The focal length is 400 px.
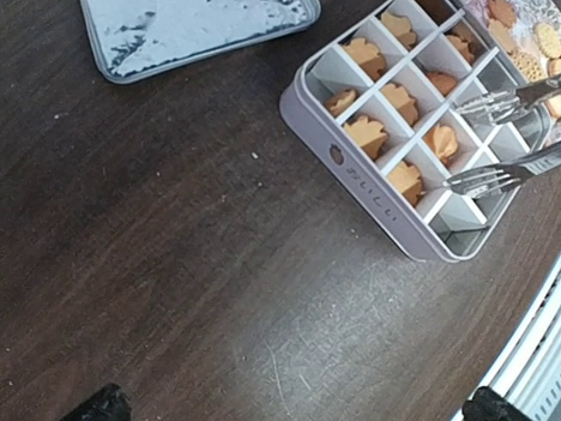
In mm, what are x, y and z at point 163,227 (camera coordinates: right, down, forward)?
(-82, 12, 274)

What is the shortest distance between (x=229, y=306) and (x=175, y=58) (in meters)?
0.19

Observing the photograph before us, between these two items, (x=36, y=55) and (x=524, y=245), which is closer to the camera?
(x=36, y=55)

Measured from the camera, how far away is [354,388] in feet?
0.97

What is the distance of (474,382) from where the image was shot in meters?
0.32

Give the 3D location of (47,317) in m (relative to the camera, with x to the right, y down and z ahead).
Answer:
(-0.165, 0.075, 0.248)

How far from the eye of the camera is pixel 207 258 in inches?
11.02

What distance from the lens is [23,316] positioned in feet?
0.80

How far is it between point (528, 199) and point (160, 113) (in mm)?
353

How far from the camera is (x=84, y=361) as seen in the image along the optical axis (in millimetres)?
251

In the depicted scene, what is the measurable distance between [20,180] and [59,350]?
0.12 meters

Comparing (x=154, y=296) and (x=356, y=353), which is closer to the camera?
(x=154, y=296)

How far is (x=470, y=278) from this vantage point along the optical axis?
1.086 ft

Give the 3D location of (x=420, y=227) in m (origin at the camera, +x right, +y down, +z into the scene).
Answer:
(0.096, 0.012, 0.266)

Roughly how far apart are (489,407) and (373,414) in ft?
0.82

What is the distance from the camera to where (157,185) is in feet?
0.91

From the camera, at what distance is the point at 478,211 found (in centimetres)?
27.9

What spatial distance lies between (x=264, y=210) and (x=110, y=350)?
15.0 cm

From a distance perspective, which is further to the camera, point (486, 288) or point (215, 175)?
point (486, 288)

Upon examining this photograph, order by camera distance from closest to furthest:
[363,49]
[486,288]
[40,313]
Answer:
1. [40,313]
2. [363,49]
3. [486,288]

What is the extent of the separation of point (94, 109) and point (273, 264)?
0.17 metres

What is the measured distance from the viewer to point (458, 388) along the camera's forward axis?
0.32m

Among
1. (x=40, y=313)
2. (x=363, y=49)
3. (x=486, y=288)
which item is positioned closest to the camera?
(x=40, y=313)
